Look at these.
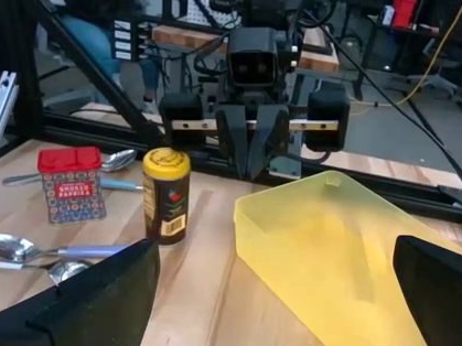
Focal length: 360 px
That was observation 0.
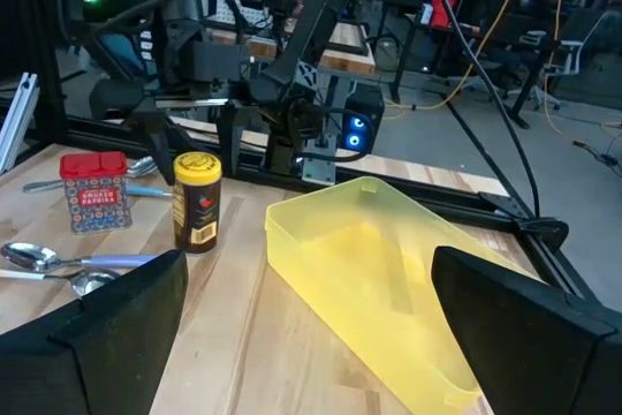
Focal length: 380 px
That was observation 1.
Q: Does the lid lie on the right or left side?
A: Left
